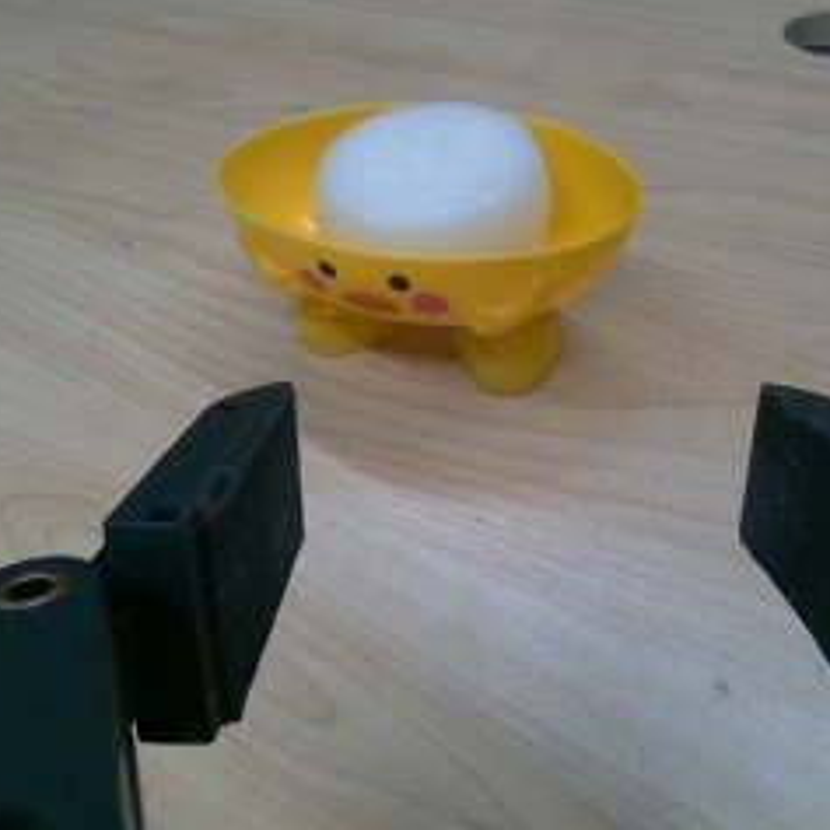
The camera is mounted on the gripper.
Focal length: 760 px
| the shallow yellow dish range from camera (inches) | 8 |
